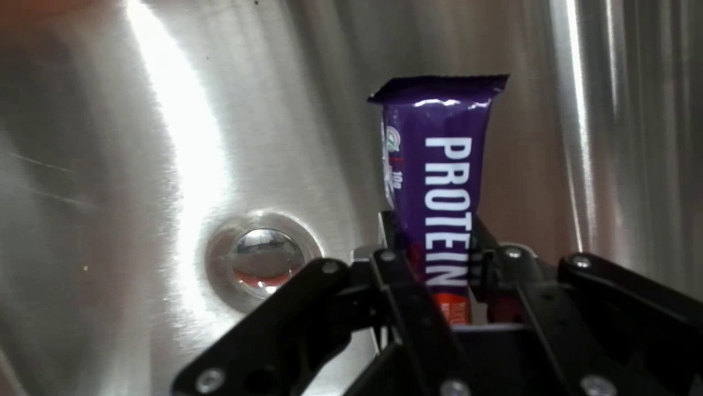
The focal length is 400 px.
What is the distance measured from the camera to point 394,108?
0.129 meters

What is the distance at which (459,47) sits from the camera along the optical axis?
0.189m

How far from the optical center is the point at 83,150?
0.213m

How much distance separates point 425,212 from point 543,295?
0.051m

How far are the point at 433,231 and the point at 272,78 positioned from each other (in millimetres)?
115

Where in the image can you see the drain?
(266, 258)

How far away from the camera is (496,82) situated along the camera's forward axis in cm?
12.5

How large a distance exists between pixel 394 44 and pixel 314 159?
0.230 ft

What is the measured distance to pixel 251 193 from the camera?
0.220 meters

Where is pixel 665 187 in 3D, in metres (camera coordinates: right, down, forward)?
(0.130, -0.003, 0.168)

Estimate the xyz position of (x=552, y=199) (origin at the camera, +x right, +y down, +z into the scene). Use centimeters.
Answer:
(9.9, 0.3, 20.0)

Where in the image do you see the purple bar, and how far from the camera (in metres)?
(445, 176), 0.134 metres

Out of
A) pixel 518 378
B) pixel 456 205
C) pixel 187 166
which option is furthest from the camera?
pixel 187 166

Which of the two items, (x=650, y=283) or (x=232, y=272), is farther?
(x=232, y=272)

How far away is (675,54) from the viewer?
14.8cm

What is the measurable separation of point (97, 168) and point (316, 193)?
0.118 meters

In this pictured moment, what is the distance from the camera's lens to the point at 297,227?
226 millimetres

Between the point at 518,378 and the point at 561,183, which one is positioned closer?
the point at 518,378

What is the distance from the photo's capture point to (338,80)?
200mm
